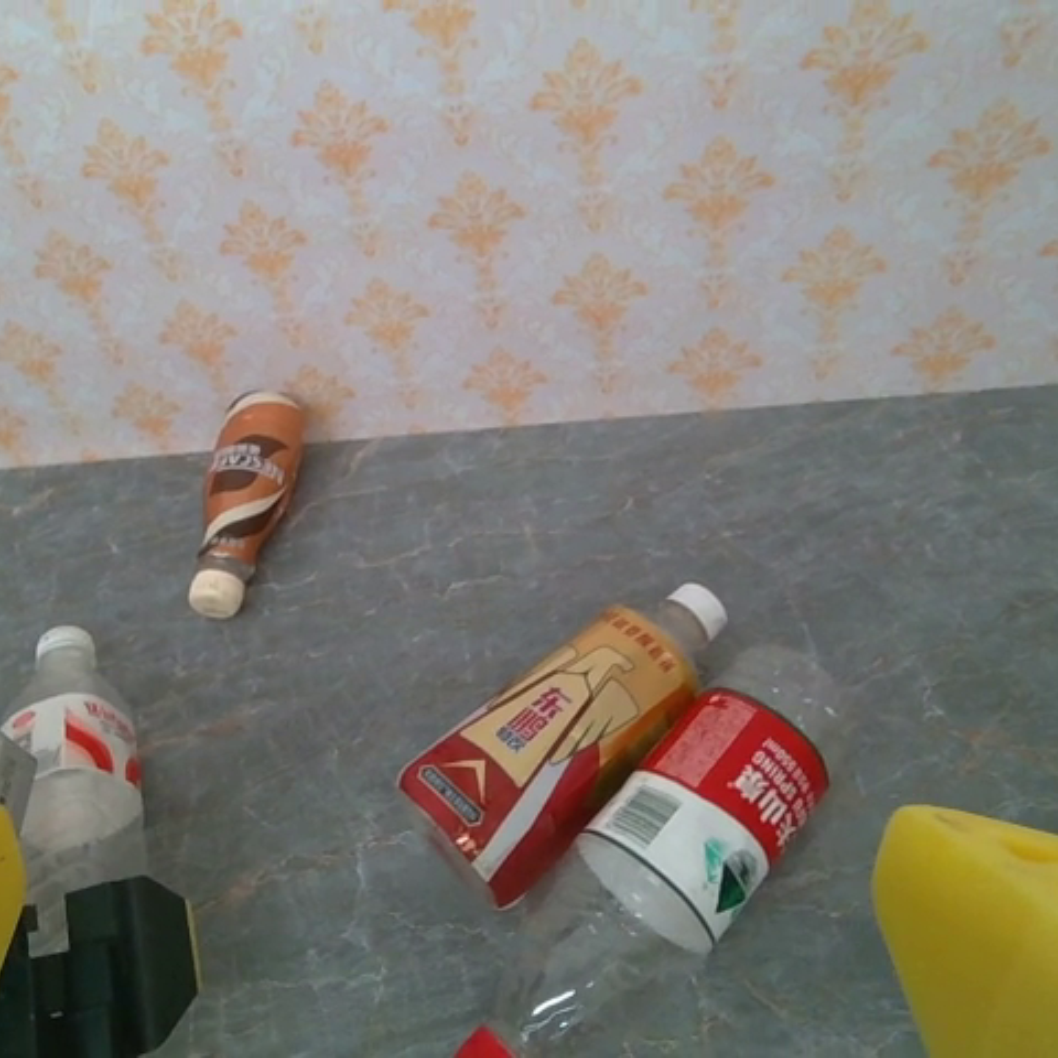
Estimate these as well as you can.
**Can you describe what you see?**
Four drink bottles lie on a grey marbled surface in front of a wall with an orange floral pattern, with yellow and black gripper parts at the edges.

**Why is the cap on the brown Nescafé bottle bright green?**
It isn't green; it's cream-coloured.

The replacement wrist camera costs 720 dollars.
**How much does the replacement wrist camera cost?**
720 dollars.

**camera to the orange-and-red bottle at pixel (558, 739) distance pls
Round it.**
37 cm

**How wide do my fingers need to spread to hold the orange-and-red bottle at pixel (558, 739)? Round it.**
6 cm

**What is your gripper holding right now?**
Nothing, as far as I can see.

